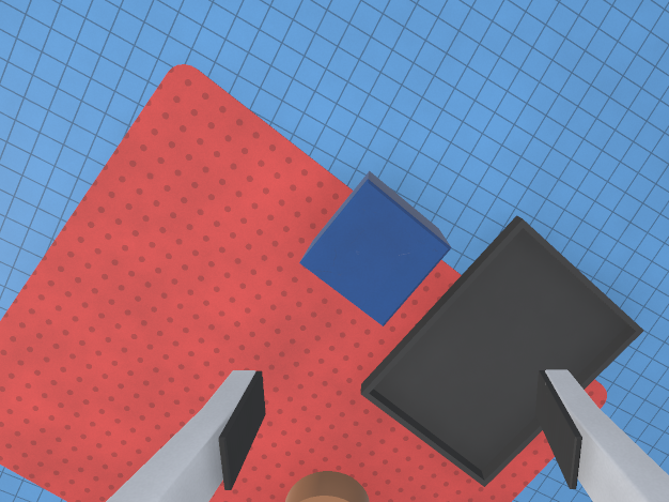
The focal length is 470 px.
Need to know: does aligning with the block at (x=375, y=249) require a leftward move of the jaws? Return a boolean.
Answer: true
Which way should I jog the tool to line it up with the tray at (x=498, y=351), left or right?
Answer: right
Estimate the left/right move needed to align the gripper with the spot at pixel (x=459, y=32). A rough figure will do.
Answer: right 3 centimetres
